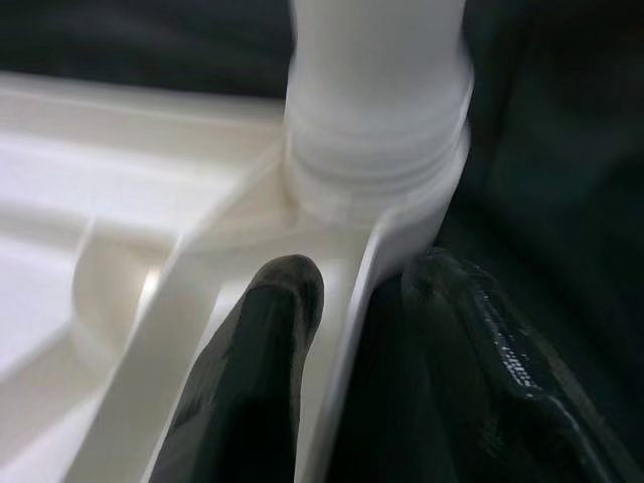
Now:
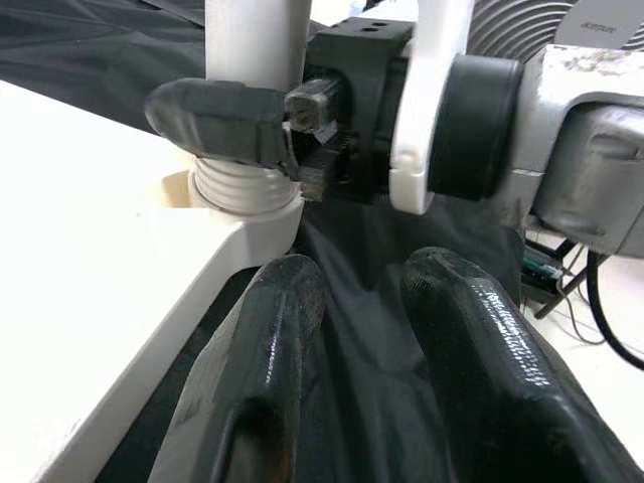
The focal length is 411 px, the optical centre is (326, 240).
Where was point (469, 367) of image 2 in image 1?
on the gripper
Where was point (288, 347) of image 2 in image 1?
on the gripper
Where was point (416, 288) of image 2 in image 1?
on the gripper
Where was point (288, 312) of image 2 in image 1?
on the gripper
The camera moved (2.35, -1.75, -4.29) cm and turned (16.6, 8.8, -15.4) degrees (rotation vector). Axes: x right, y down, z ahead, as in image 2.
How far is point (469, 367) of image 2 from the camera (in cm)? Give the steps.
In image 1: it moves with the camera, so can't triangulate
Estimated depth ≈ 6.4 cm
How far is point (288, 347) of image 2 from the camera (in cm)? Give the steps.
In image 1: it moves with the camera, so can't triangulate
Estimated depth ≈ 6.5 cm
